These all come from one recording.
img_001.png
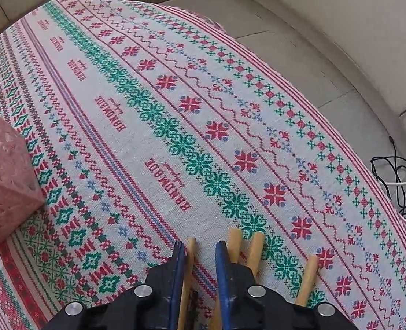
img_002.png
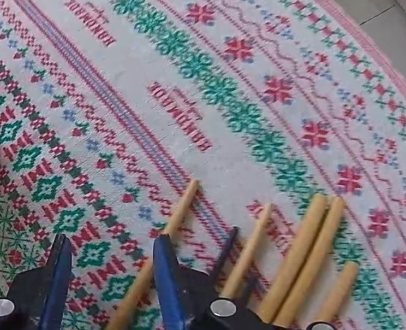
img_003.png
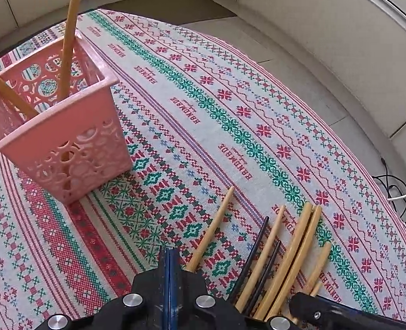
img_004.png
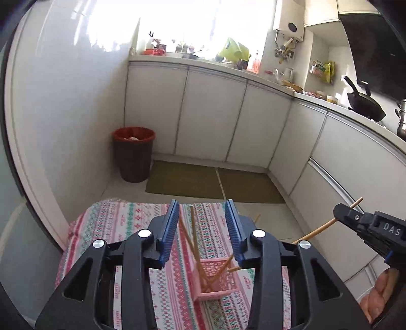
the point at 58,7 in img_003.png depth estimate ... 72.2 cm.
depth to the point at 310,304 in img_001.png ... 11.7 cm.
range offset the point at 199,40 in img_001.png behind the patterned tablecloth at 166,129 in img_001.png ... 3.8 cm.
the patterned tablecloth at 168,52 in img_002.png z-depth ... 16.5 cm.
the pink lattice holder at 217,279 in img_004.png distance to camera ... 25.9 cm.
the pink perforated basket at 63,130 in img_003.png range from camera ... 11.1 cm.
